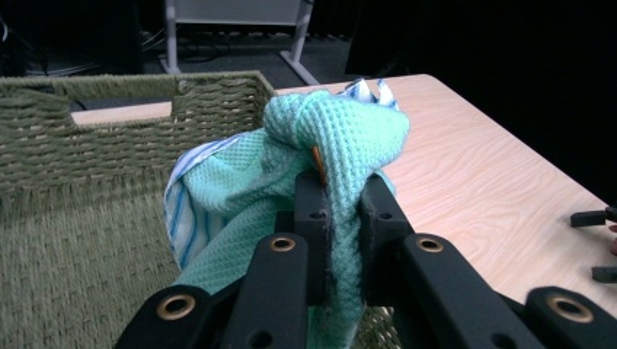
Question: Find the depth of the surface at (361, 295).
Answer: 8.5 centimeters

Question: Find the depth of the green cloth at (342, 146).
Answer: 9.3 centimeters

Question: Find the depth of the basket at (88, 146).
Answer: 28.9 centimeters

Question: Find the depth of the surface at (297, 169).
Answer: 10.8 centimeters

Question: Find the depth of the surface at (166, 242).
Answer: 29.1 centimeters

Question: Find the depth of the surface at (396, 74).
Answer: 173.0 centimeters

